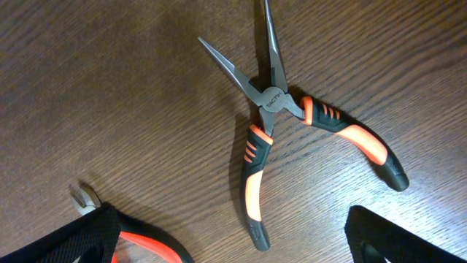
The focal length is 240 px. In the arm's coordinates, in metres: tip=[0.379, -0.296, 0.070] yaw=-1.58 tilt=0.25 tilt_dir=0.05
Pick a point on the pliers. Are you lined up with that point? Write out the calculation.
Pliers: pixel (317, 113)
Spot straight below the gripper: (233, 160)
Offset right in the picture ≈ 0.052 m
Offset up in the picture ≈ 0.035 m
Picture right, in the arm's axes = (cos(yaw), sin(yaw)) = (cos(-1.58), sin(-1.58)) = (-0.009, -1.000)
Picture up, in the arm's axes = (-sin(yaw), cos(yaw)) = (1.000, -0.009)
Move = offset right * picture right + offset up * picture up = 0.052 * (-0.009, -1.000) + 0.035 * (1.000, -0.009) = (0.035, -0.052) m
Target = tip + move = (0.379, -0.296) + (0.035, -0.052) = (0.414, -0.348) m
Distance to move = sqrt(0.035^2 + (-0.052)^2) = 0.063 m
Lined up (within 0.02 m)? 0.063 >= 0.02, so no
